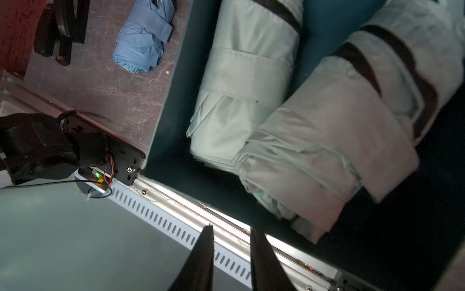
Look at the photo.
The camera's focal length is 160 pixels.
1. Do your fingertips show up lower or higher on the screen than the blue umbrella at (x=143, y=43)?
Lower.
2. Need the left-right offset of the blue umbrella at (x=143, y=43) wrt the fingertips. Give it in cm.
Left by 15.5 cm.
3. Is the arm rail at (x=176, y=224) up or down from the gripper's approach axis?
Down.
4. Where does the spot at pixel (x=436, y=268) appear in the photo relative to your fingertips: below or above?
Below.
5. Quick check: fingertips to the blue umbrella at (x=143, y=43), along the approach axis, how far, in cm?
26.7 cm.
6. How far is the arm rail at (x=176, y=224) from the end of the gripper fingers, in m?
0.277 m.
